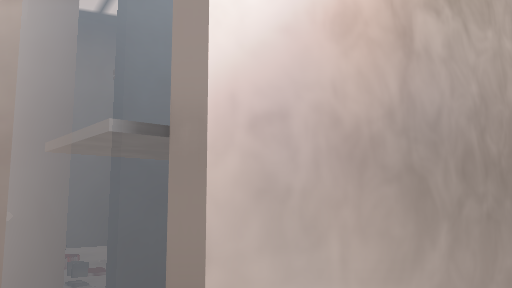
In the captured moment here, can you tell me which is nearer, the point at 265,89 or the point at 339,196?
the point at 265,89

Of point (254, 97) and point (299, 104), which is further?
point (299, 104)

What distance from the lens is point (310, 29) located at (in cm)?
35.7

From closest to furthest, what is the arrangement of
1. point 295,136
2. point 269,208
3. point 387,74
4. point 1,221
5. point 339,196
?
point 269,208 → point 295,136 → point 339,196 → point 387,74 → point 1,221

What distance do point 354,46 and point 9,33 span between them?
0.762 m

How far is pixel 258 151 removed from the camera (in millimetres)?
307

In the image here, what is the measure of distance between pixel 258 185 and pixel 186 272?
75 mm

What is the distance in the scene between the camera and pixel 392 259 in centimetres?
39.8

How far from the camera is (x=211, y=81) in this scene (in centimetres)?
28.7

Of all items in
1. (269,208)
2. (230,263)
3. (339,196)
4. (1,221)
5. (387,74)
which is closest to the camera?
(230,263)

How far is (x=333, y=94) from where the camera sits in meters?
0.368

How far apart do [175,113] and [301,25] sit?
12.5 centimetres

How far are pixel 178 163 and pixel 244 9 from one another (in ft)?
0.394

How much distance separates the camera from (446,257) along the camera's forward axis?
461 mm

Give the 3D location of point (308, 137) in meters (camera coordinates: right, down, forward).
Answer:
(0.041, -0.005, 0.342)

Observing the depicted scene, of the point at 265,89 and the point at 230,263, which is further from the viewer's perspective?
the point at 265,89

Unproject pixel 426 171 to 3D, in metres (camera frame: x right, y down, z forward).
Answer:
(0.178, 0.029, 0.453)

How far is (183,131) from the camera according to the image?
30.4 centimetres

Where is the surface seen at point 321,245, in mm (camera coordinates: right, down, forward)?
(51, 79, 339)

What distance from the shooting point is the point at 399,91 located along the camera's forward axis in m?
0.435

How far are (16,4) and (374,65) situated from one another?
0.789 metres

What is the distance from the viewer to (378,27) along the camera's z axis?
0.423 m

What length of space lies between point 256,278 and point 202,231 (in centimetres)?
5.3
